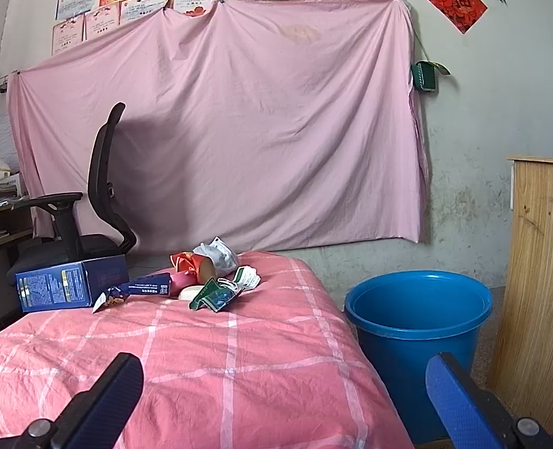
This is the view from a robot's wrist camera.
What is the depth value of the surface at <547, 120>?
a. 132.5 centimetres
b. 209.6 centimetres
a

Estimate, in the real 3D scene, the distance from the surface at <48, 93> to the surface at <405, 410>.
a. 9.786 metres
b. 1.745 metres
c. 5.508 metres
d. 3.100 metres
b

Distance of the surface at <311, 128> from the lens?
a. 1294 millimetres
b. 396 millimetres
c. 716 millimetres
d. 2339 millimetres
a

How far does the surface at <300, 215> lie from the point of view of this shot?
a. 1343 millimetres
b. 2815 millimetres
a

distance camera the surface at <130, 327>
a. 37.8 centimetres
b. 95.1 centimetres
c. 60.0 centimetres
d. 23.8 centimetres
a

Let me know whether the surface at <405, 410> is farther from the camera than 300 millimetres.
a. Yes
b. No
a

